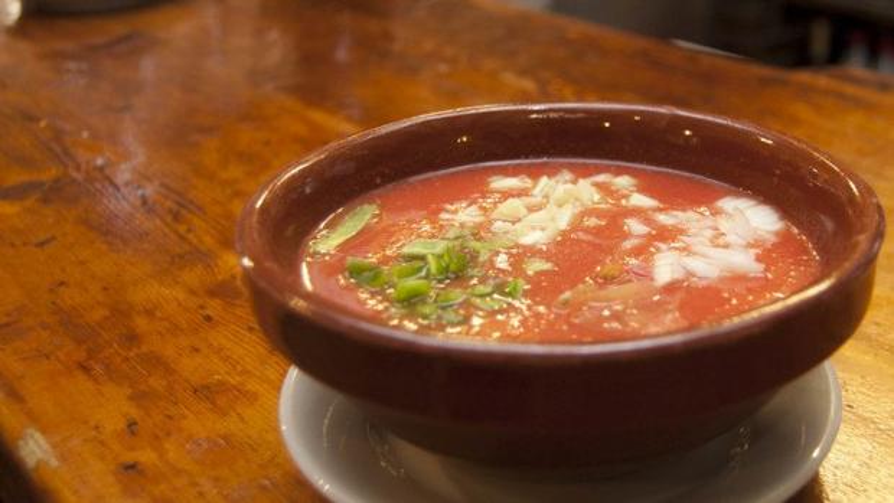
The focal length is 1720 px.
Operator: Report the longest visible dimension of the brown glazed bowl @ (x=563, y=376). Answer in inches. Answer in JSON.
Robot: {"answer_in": 6.1}
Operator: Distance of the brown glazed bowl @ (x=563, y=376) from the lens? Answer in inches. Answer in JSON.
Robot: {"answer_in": 16.3}
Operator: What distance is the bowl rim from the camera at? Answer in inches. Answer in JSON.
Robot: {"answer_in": 16.2}
